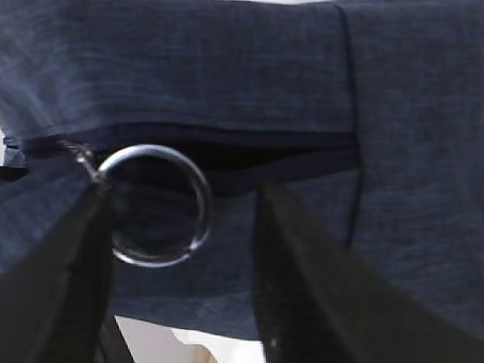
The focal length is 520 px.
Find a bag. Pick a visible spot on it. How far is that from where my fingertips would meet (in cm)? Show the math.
Where the fingertips would meet: pixel (177, 217), depth ~ 12.1 cm
Bag: pixel (348, 102), depth ~ 15.5 cm
Forward = object depth - fingertip depth = 15.5 - 12.1 = 3.4 cm
Right of the fingertips ~ 5.0 cm
Down from the fingertips ~ -2.7 cm
Straight-line distance = sqrt(forward**2 + right**2 + down**2) = sqrt(3.4**2 + 5.0**2 + (-2.7)**2) = 6.6 cm
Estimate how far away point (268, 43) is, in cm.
14.7
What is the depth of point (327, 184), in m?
0.153
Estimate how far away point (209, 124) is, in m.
0.141
